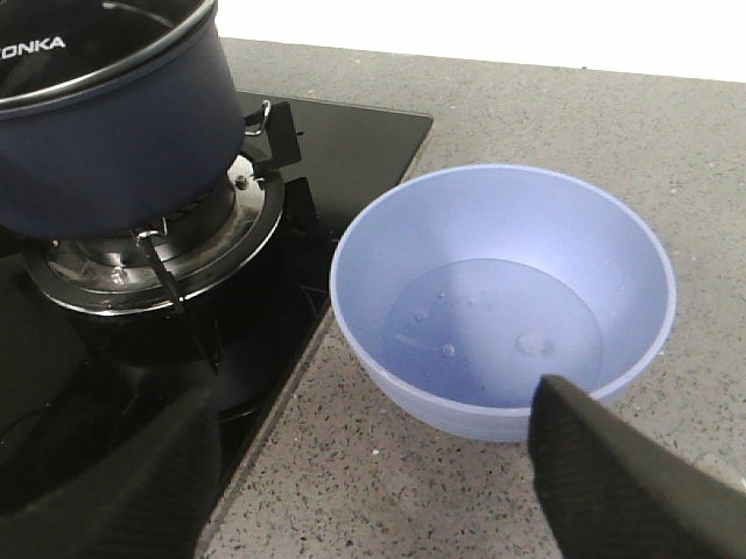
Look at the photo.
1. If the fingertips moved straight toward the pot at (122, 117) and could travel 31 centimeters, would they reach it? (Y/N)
Y
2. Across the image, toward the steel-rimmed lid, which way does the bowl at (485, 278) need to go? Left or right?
left
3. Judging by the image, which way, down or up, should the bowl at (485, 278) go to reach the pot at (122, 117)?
up
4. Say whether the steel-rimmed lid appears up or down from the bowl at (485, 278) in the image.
up
